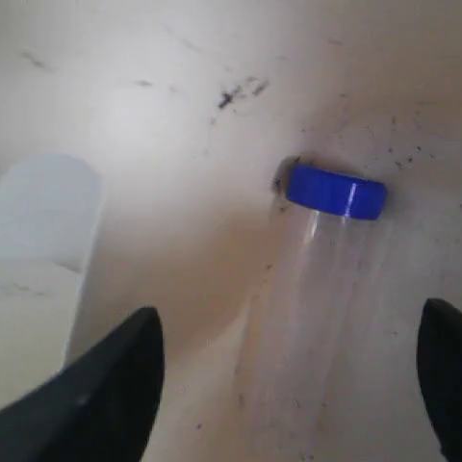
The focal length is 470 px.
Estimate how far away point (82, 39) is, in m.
0.10
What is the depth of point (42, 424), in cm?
7.0
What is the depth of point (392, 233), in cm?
17.1
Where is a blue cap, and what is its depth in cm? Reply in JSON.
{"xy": [341, 194], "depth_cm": 15.9}
